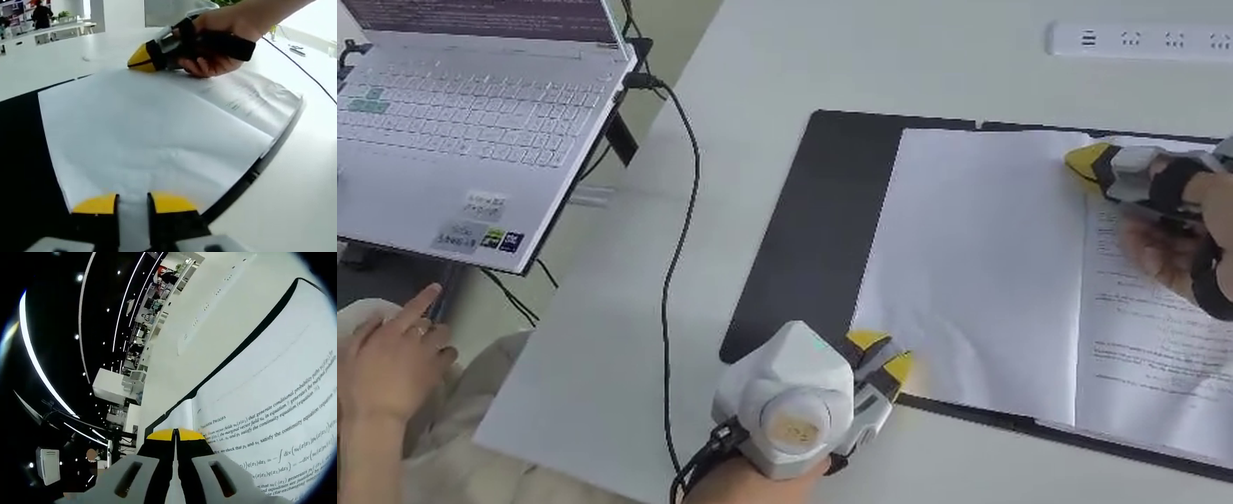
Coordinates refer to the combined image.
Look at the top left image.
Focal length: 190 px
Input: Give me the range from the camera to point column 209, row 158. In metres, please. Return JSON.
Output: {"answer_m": 0.156}
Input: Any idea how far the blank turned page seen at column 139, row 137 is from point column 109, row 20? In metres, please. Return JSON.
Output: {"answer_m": 2.836}
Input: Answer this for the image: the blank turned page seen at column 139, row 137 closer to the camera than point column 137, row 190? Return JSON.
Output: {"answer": false}
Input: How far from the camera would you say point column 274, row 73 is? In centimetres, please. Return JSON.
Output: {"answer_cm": 39.6}
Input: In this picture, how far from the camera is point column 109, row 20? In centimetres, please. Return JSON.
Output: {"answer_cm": 236.8}
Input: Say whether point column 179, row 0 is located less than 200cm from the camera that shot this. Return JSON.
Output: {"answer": false}
